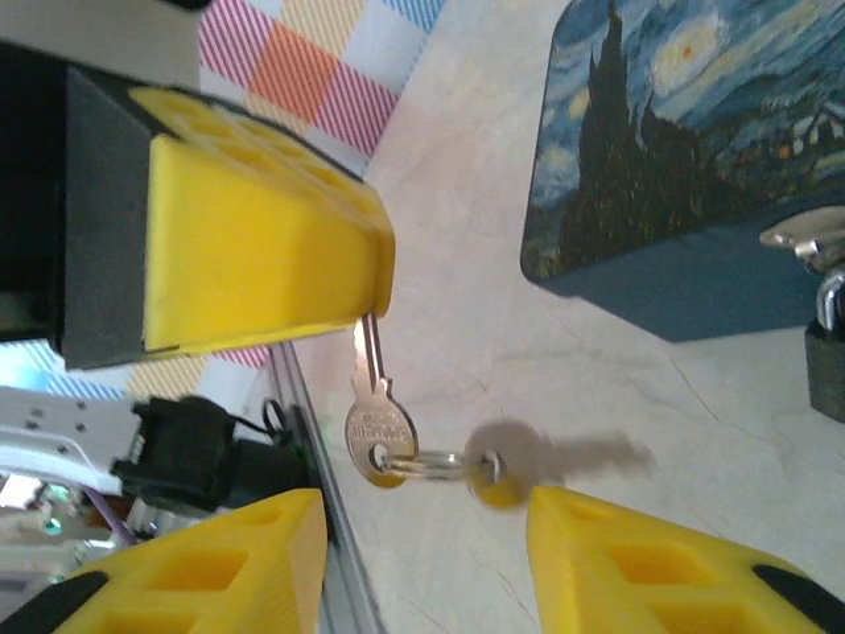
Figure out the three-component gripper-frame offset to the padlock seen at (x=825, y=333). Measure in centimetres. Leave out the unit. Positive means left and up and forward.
[-10.7, 0.9, 5.4]
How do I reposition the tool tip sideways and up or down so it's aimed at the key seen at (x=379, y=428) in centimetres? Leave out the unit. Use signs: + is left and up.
[0.8, 1.5]
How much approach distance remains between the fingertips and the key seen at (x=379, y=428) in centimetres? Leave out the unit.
0.5
